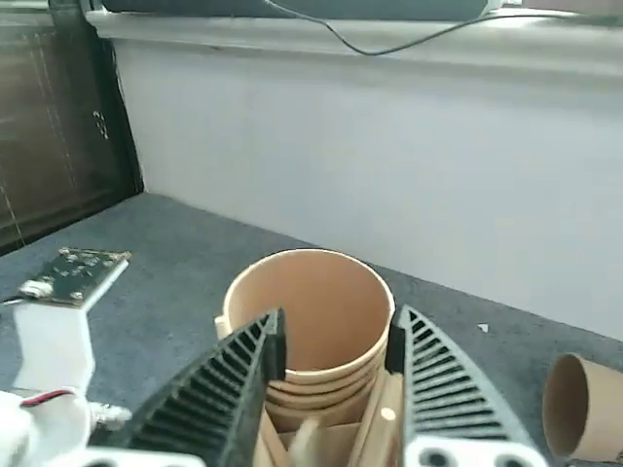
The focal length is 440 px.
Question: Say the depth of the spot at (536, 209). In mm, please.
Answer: 426 millimeters

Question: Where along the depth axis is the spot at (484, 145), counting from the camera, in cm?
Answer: 42.9 centimeters

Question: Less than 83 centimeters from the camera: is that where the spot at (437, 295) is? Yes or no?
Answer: yes

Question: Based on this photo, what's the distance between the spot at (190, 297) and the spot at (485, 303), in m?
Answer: 0.325 meters

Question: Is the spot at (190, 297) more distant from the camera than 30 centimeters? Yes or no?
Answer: yes

